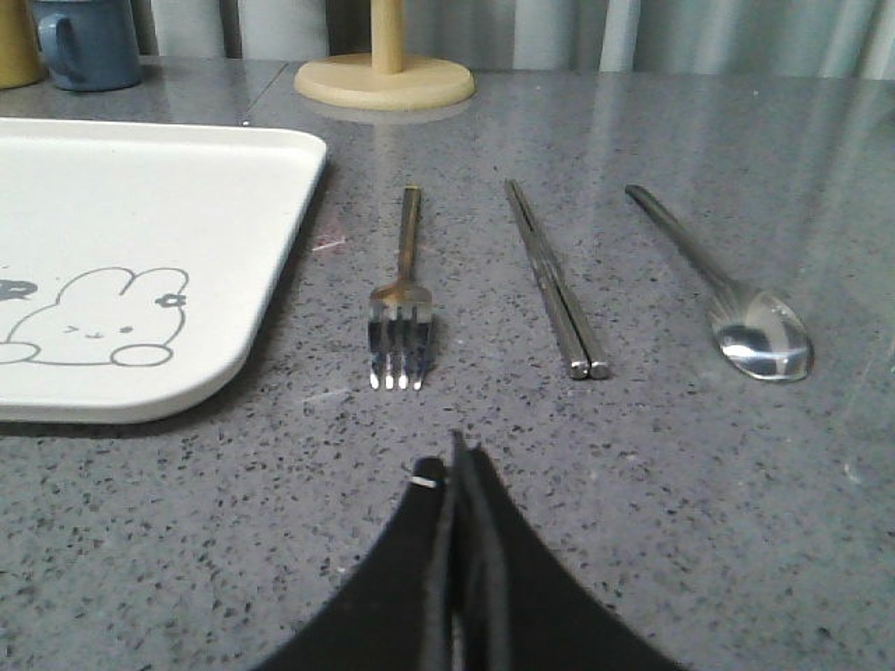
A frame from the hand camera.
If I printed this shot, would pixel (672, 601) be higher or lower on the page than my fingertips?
lower
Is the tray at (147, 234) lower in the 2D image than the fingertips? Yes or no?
no
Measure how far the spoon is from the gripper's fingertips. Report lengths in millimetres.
195 mm
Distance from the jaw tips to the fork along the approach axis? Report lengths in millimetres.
141 mm
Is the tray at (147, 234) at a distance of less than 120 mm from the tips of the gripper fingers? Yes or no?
no
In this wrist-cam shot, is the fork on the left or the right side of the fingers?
left
